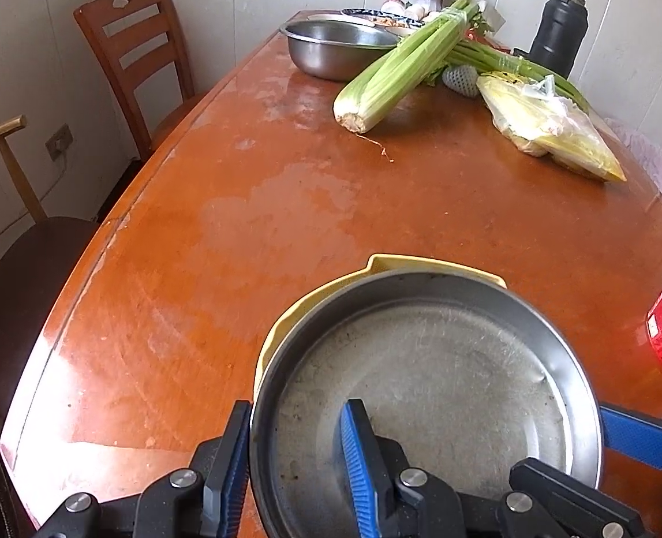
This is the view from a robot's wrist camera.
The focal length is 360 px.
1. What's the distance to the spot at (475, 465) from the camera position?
11.7 centimetres
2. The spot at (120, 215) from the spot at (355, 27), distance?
44.5 centimetres
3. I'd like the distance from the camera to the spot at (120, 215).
23.8 centimetres
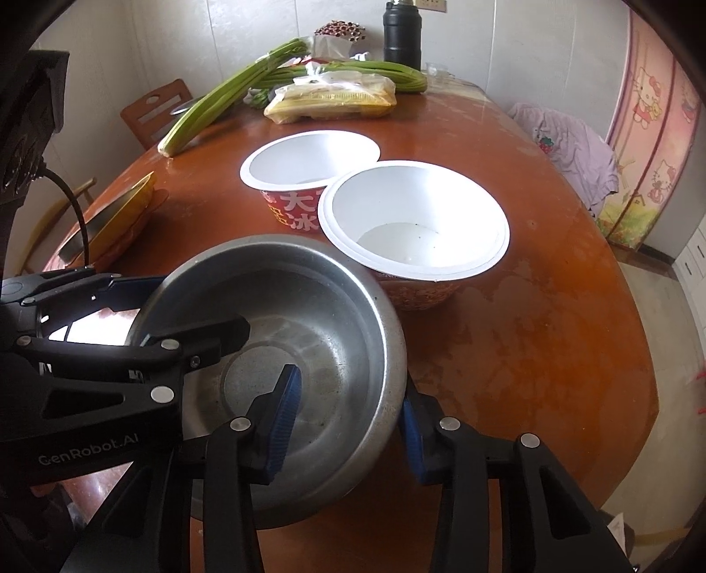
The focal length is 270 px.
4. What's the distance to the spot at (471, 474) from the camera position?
5.4 centimetres
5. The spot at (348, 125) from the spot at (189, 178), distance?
24.7 centimetres
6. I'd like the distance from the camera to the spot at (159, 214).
25.8 centimetres
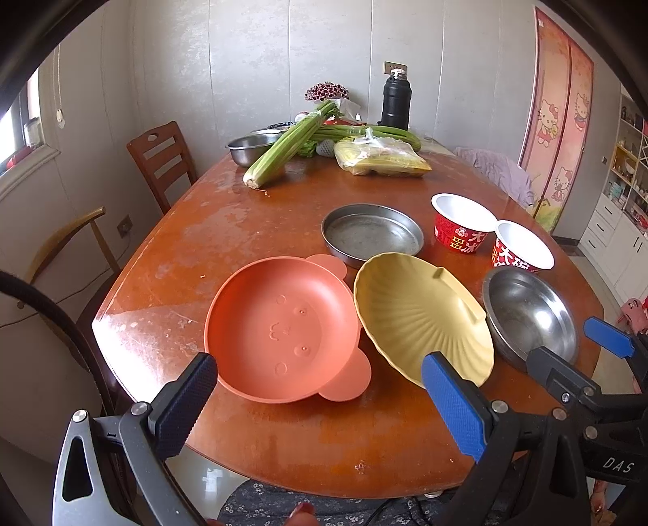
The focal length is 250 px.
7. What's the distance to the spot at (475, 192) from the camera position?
50.3 centimetres
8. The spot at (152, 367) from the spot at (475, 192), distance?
70.2 centimetres
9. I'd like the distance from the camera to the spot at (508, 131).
103.3 centimetres
